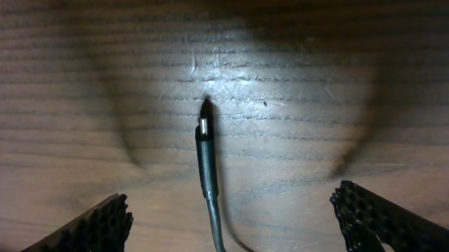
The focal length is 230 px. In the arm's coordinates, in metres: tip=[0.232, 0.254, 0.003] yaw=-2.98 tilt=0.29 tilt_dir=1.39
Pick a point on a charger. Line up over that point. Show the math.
Charger: pixel (207, 168)
Going straight down, the gripper lands at: (225, 177)
Offset right in the image: about -0.006 m
Offset up in the image: about 0.023 m
Image right, in the arm's axes = (cos(yaw), sin(yaw)) = (cos(-2.98), sin(-2.98)) = (-0.987, -0.161)
Image up, in the arm's axes = (-sin(yaw), cos(yaw)) = (0.161, -0.987)
Move = offset right * image right + offset up * image up = -0.006 * (-0.987, -0.161) + 0.023 * (0.161, -0.987) = (0.010, -0.022) m
Goal = tip + move = (0.232, 0.254) + (0.010, -0.022) = (0.242, 0.232) m
Length of the move = sqrt(0.010^2 + (-0.022)^2) = 0.024 m
Lined up already (within 0.02 m)? 0.024 >= 0.02, so no
